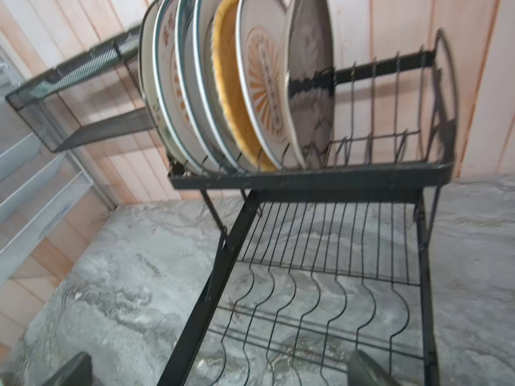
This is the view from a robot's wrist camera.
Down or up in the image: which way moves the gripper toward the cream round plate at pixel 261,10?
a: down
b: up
b: up
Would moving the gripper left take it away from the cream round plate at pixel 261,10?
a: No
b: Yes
b: Yes
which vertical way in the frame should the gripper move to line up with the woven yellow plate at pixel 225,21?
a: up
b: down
a: up
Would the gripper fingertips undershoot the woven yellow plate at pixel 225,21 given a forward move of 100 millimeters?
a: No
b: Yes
b: Yes
